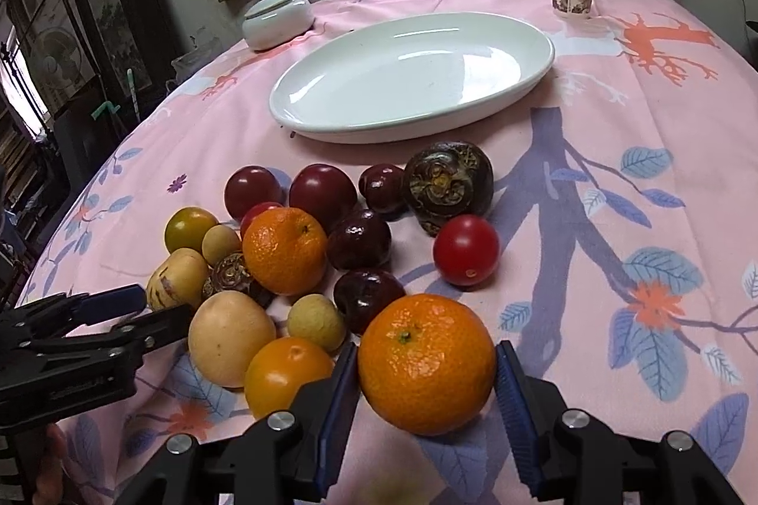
the depth move for the white plate at (423,74) to reach the large orange at (426,362), relative to the camera, is closer
In image terms, the vertical direction the large orange at (426,362) must move to reach the white plate at (423,74) is up.
To place the large orange at (426,362) at the white jar, the robot would have to move it horizontally to the left in the image.
toward the white jar, the camera-relative depth direction for the white plate at (423,74): farther
The vertical direction in the picture that takes the white jar to the large orange at (426,362) is down.
Horizontal move in the image needed to bring the white jar to the white plate at (423,74): right.
